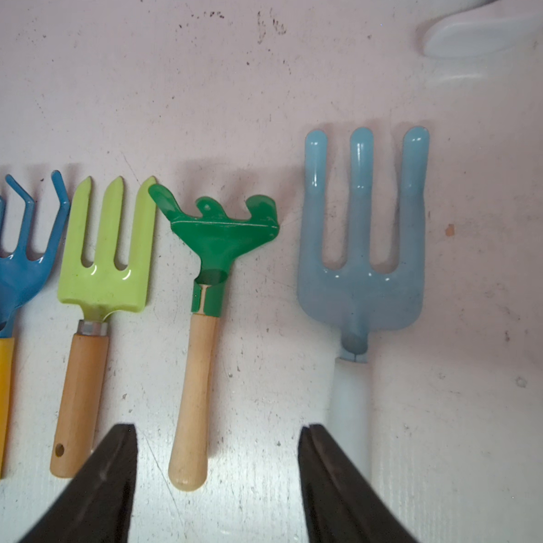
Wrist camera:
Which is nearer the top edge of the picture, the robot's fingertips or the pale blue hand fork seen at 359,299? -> The pale blue hand fork seen at 359,299 is closer to the top edge than the robot's fingertips.
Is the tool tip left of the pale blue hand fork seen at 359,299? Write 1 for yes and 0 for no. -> 1
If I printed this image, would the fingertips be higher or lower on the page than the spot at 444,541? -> The fingertips are higher in the image.
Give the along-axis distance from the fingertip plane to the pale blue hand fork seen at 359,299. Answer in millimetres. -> Around 82 mm to go.
